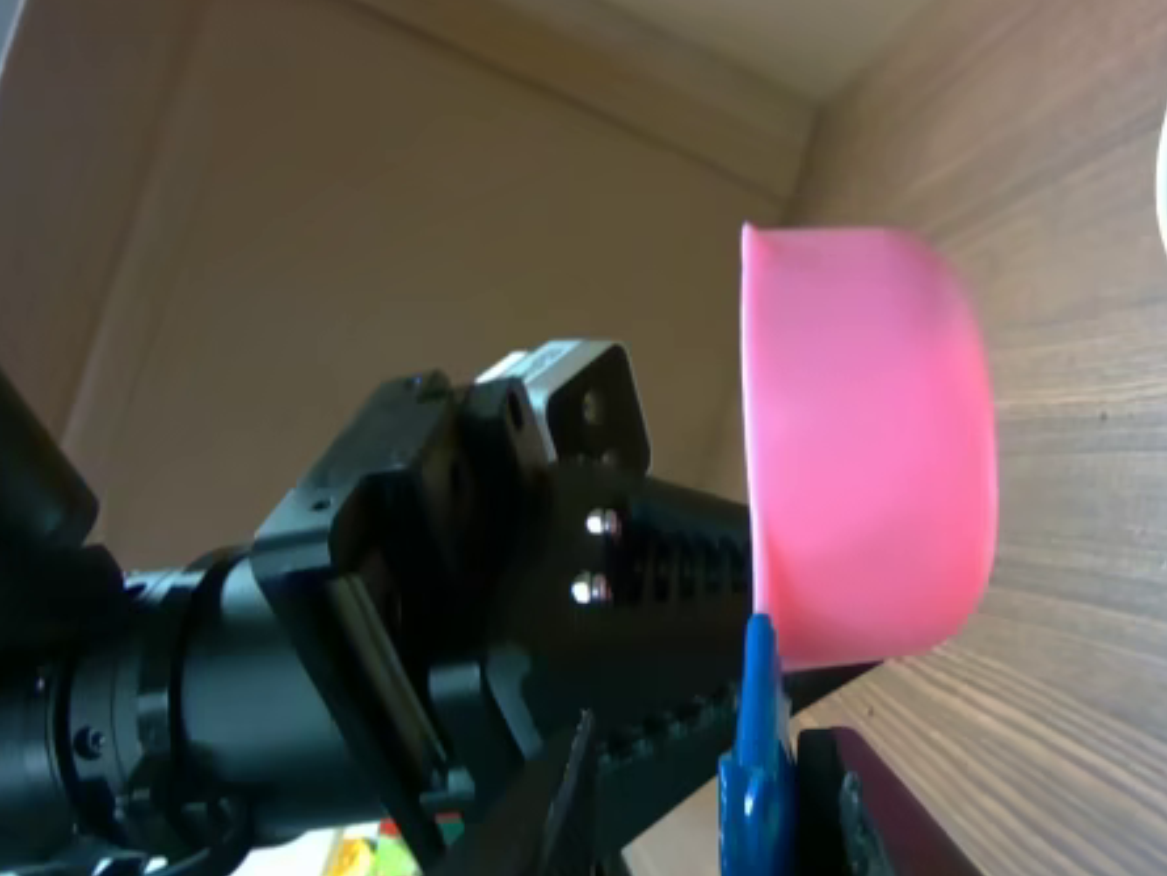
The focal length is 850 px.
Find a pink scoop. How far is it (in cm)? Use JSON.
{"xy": [869, 413], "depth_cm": 11.1}
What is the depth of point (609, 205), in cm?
86.4
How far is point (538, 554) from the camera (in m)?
0.15
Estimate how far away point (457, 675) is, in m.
0.13
